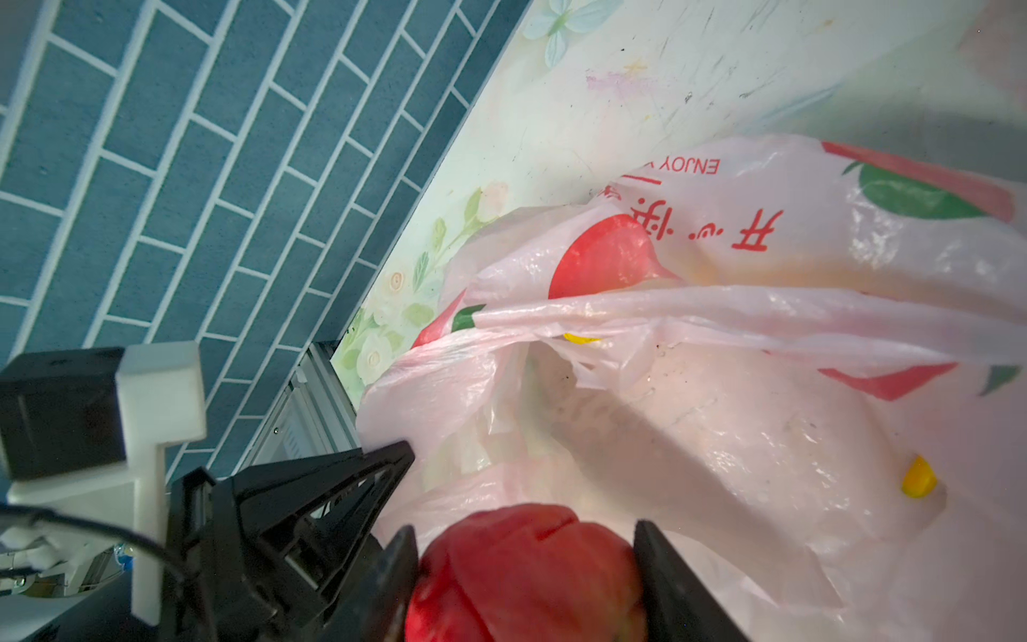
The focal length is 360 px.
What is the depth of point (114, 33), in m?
0.283
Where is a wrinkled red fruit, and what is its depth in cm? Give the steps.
Position in the image: (526, 573)
Opposite edges: (420, 573), (637, 573)
Span in the image = 637 - 420 = 217 px
True span ~ 4.8 cm
Depth = focal length * true span / span in the image = 360 * 4.8 / 217 = 8.0 cm
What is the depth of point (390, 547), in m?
0.084
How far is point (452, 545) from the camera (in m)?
0.079
